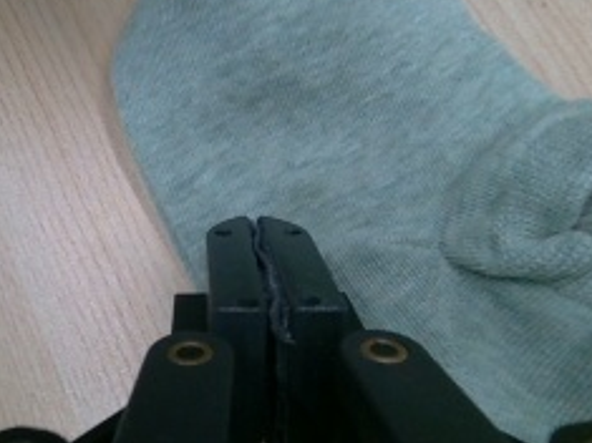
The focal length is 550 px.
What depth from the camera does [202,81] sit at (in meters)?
0.122

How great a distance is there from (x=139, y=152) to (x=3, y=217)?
35 millimetres

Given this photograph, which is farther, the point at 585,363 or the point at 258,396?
the point at 585,363

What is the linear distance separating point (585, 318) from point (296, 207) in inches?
2.21

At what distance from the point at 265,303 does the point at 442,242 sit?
52mm

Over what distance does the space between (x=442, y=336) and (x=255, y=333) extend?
0.056 metres

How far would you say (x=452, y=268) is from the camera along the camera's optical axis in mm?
112

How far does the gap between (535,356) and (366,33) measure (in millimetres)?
73

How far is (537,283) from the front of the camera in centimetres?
11.0

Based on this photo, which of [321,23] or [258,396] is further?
[321,23]

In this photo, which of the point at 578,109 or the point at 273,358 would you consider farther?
the point at 578,109

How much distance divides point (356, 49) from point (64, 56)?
0.070 metres

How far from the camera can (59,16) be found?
130 millimetres

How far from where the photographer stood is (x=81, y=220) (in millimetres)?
117

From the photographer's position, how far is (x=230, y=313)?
0.207 feet

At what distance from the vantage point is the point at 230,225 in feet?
0.284

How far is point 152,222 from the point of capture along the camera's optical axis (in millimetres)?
118

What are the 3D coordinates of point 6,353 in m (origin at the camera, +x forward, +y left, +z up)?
(0.110, 0.062, -0.029)

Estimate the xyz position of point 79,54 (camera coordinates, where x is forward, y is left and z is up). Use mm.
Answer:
(128, 53, 41)

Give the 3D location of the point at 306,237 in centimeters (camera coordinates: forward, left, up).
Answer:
(8.4, -0.1, -0.2)

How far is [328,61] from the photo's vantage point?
120 mm
